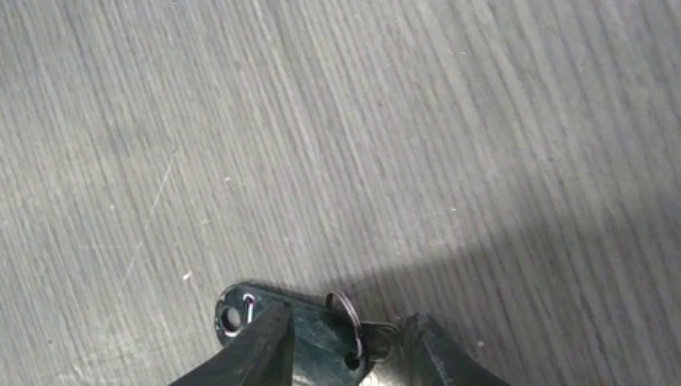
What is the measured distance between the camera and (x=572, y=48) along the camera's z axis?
0.428 ft

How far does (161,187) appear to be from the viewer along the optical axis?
181 mm

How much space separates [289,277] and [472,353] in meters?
0.05

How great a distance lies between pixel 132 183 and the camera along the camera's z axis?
0.19 m

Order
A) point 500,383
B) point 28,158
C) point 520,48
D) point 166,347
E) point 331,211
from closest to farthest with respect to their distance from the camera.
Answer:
1. point 500,383
2. point 520,48
3. point 331,211
4. point 166,347
5. point 28,158

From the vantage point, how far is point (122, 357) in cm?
19.3

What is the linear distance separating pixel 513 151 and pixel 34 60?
151mm

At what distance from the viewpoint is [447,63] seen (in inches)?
5.61

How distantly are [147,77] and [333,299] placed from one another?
0.08m

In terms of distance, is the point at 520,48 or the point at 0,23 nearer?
the point at 520,48

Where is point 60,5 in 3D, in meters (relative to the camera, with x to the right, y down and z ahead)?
(-0.083, -0.056, 0.194)

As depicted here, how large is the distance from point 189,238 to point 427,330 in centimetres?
8.3

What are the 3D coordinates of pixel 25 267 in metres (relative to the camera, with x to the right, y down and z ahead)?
(-0.105, 0.025, 0.210)

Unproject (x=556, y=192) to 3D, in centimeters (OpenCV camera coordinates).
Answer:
(4.6, 0.0, 13.3)

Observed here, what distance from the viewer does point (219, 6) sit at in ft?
0.55

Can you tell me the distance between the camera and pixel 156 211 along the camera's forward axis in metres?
0.18

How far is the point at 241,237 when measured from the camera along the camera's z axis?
0.558 ft

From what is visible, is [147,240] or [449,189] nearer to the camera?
[449,189]

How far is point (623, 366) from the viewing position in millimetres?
128

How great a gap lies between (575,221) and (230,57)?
3.78 inches

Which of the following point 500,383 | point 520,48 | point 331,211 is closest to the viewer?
point 500,383

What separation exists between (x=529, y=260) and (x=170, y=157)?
0.334 ft
